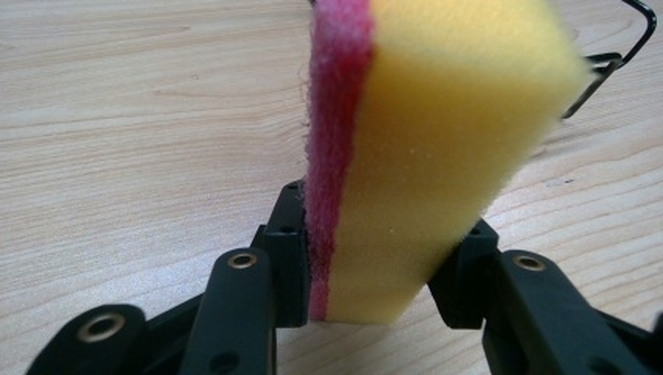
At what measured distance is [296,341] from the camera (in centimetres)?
11.8

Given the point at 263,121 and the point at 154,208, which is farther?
the point at 263,121

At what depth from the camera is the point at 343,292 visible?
0.09 meters

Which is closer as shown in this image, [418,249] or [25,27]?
[418,249]

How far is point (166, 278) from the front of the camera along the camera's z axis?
0.13 metres

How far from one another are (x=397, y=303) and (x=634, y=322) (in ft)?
0.37

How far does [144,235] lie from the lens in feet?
0.44

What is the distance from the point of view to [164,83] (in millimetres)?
183

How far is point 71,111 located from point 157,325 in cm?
15.5

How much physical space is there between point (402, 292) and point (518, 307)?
0.03 metres

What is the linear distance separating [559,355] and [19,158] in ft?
0.66

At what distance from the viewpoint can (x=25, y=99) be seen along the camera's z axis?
0.17 metres

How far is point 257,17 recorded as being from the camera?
0.23 metres

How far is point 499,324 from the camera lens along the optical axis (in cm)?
7.0

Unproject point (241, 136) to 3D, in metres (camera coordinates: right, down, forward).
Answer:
(-0.045, -0.025, 0.168)

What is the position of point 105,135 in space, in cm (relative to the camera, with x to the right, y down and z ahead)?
(-10.7, -2.5, 16.0)

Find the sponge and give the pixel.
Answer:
(438, 157)
